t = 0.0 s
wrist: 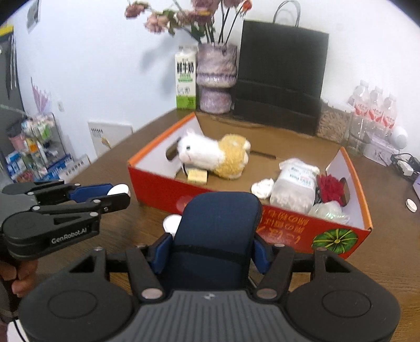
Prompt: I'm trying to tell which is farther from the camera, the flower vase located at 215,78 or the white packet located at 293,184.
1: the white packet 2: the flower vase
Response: 2: the flower vase

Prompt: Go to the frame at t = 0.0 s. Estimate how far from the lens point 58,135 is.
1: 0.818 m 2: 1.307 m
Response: 2: 1.307 m

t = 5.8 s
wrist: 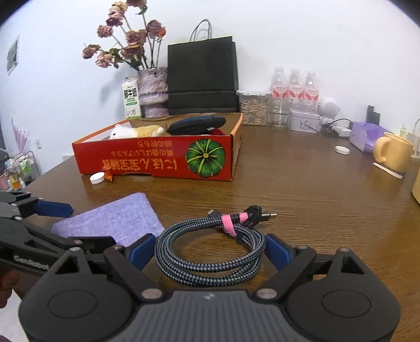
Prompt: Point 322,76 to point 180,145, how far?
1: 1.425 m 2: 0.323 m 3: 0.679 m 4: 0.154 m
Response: 3: 0.679 m

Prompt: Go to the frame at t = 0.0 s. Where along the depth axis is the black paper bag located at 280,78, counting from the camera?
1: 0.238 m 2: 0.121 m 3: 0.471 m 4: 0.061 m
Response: 3: 0.471 m

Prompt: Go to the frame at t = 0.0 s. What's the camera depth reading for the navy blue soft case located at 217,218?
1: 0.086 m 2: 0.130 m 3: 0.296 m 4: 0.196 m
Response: 2: 0.130 m

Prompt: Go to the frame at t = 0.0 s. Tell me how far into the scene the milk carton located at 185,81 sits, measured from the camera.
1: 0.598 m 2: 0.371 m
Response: 1: 0.598 m

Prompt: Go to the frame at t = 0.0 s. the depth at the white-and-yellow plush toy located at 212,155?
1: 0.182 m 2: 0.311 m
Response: 2: 0.311 m

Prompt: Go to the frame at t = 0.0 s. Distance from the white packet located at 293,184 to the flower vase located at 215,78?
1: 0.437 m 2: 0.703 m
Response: 1: 0.437 m

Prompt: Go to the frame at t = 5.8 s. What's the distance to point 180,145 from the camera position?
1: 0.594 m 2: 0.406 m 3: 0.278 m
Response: 3: 0.278 m

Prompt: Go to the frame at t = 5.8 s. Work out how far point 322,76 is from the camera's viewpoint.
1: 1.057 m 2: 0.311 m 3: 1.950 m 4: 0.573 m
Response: 4: 0.573 m

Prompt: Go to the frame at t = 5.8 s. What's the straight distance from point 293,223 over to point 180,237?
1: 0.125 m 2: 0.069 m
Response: 1: 0.125 m

